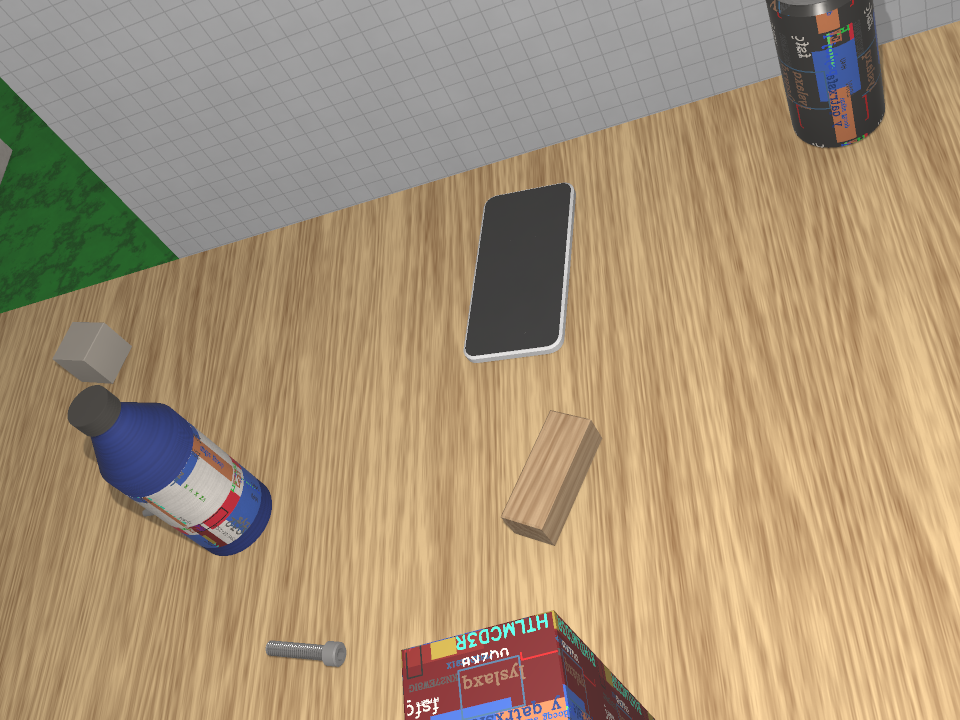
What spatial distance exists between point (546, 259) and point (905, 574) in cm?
34.1

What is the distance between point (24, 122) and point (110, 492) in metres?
2.238

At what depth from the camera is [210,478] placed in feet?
2.296

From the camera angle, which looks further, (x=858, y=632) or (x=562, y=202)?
(x=562, y=202)

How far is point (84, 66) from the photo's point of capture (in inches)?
45.87

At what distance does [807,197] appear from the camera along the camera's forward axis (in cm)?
72.6

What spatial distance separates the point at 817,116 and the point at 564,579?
36.1 centimetres

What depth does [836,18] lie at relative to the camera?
25.37 inches

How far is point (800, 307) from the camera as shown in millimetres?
680

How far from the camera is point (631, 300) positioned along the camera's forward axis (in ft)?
2.418

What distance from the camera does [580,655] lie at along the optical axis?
0.458m

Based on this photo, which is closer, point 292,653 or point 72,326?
point 292,653

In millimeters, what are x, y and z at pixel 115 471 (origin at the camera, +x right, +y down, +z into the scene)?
(-233, 71, 662)

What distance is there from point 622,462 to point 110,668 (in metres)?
0.394

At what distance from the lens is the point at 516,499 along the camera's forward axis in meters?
0.651

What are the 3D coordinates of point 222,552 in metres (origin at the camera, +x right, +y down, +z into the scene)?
(-0.186, 0.139, 0.748)

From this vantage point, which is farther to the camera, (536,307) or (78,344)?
(78,344)
